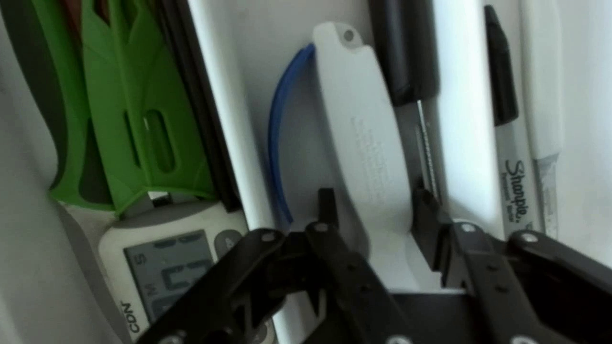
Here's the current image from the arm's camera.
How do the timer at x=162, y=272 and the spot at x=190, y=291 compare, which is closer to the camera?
spot at x=190, y=291

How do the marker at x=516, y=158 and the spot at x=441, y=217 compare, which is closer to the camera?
spot at x=441, y=217

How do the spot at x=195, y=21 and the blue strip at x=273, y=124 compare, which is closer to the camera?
spot at x=195, y=21

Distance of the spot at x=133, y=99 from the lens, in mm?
136

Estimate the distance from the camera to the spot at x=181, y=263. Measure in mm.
153

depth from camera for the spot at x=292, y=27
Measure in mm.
151

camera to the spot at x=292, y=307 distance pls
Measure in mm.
143

